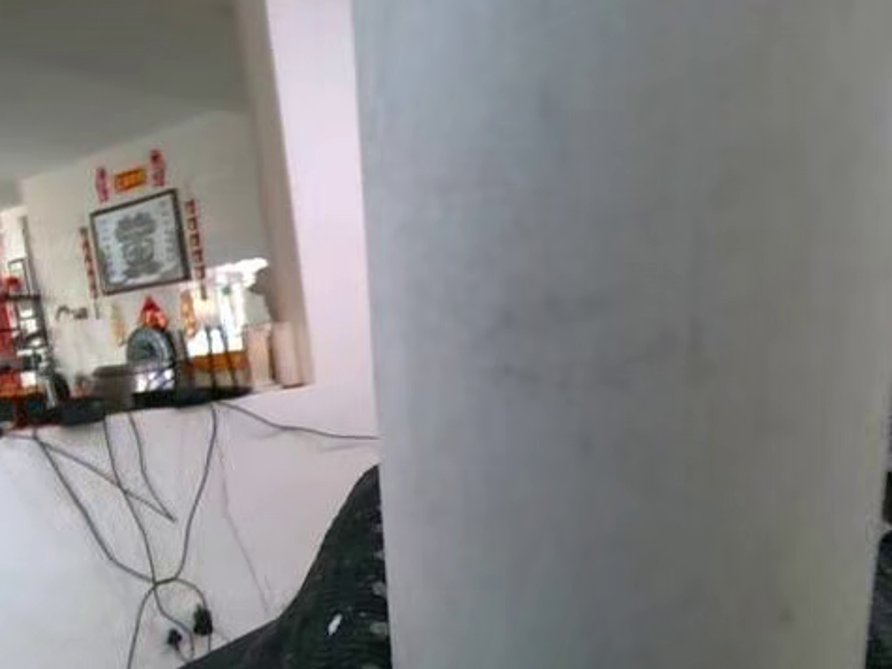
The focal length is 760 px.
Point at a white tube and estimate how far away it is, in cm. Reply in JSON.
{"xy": [637, 190], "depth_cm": 5.1}
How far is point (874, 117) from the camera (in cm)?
5.3
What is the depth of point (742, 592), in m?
0.056
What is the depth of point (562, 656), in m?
0.053
